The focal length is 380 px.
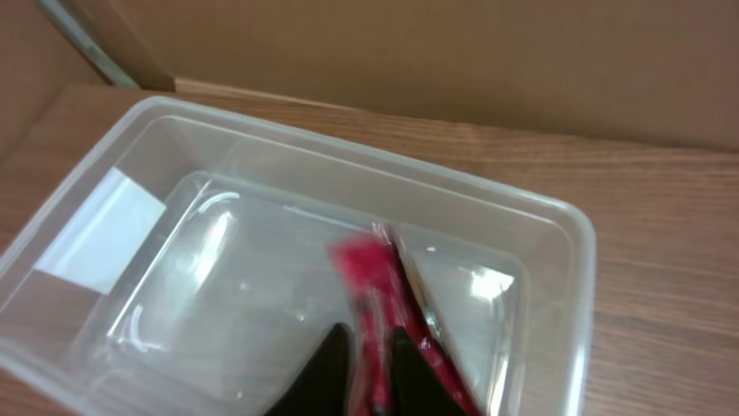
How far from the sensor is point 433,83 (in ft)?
1.12

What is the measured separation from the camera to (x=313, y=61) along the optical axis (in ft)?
1.19

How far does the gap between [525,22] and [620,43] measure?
0.07 metres

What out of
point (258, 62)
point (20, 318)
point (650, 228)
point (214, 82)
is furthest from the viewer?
point (214, 82)

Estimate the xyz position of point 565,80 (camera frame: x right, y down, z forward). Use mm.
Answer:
(159, -105, 305)

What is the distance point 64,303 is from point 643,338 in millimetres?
416

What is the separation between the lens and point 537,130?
35.9cm

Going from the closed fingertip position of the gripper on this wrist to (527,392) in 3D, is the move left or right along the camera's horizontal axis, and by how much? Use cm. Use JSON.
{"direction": "right", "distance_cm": 10.8}

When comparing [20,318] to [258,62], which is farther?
[258,62]

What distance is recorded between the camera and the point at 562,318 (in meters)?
0.19

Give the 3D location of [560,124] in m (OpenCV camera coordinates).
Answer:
(0.176, -0.079, 0.347)

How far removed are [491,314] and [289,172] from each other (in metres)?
0.19

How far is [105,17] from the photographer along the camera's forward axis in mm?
396

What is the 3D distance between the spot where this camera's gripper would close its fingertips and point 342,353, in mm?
20

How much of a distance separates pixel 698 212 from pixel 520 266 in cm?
15.9

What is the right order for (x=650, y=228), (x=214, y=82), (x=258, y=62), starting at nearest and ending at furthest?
(x=650, y=228) < (x=258, y=62) < (x=214, y=82)

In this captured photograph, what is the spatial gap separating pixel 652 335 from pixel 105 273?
0.41 metres

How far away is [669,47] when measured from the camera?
26.1 cm

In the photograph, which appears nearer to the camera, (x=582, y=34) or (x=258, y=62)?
(x=582, y=34)

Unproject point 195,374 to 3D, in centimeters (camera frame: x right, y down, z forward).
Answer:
(-13.4, 12.7, 28.5)

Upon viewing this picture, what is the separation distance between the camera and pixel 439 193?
0.23 meters

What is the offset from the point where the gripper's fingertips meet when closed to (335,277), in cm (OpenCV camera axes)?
(-2.9, 2.3, 21.5)

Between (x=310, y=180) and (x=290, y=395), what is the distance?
24.8 cm

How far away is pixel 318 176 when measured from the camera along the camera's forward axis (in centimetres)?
28.4

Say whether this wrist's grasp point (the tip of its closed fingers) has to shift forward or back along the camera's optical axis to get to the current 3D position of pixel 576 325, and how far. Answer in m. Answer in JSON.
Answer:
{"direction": "forward", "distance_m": 0.080}

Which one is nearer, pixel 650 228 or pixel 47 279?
pixel 47 279

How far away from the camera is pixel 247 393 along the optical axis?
27.6 cm
